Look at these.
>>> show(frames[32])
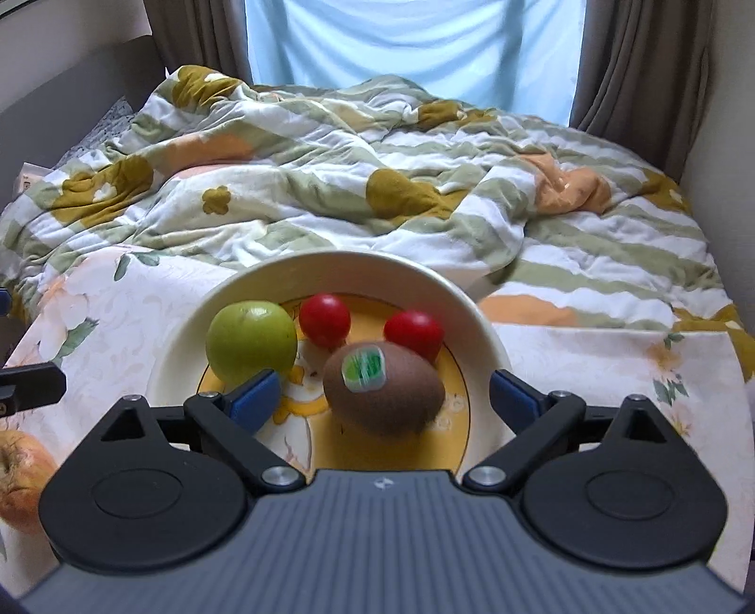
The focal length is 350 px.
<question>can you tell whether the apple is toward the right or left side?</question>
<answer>left</answer>
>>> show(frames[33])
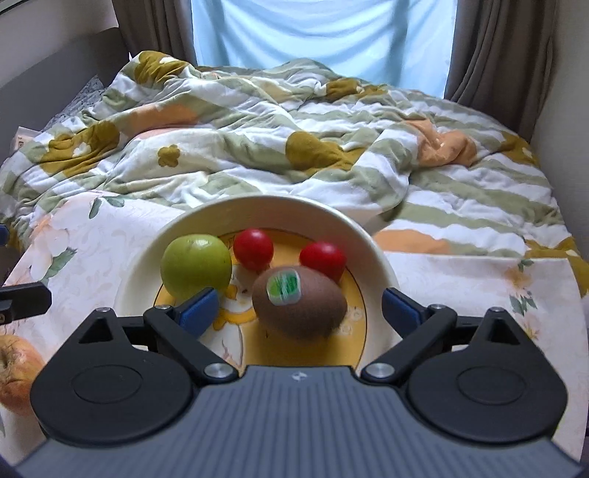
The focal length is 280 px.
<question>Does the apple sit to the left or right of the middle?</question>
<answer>left</answer>
